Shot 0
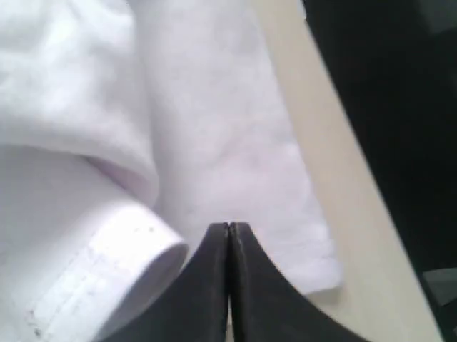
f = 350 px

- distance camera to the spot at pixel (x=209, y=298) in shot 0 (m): 0.073
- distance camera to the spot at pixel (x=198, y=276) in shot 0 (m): 0.082
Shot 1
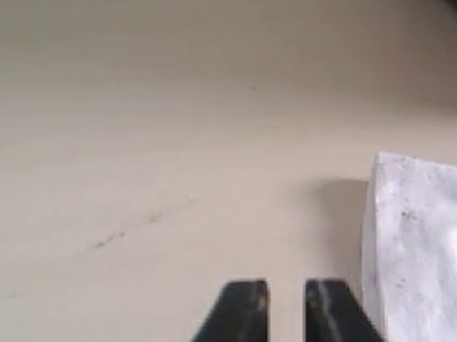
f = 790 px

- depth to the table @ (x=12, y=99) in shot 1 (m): 0.491
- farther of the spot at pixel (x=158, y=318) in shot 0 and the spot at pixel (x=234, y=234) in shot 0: spot at pixel (x=234, y=234) in shot 0
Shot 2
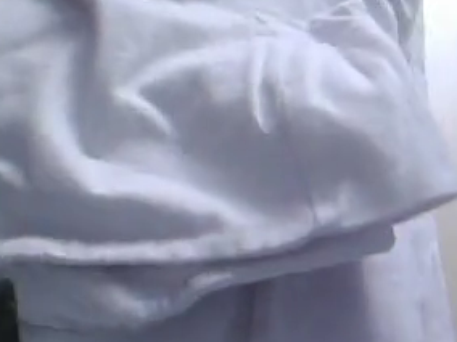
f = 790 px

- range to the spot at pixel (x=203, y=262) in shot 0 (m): 0.089
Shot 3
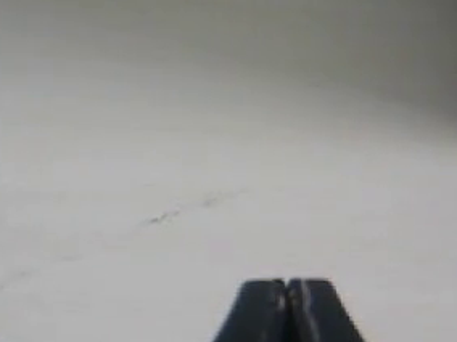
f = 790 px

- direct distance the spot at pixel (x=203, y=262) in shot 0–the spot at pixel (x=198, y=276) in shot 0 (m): 0.006
